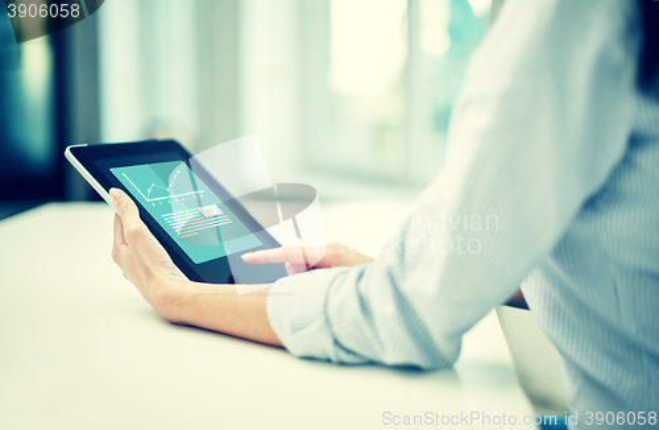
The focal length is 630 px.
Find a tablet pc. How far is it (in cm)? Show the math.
Position in the image: (181, 209)
Opposite edges: (73, 145), (278, 277)
Size in the image = sqrt((278 - 73)**2 + (277 - 145)**2) = 244 px
Actual size ~ 27.0 cm
Distance = focal length * actual size / size in the image = 630 * 27.0 / 244 = 69.7 cm
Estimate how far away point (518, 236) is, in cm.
48.9
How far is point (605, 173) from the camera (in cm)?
49.0
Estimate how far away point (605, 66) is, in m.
0.472
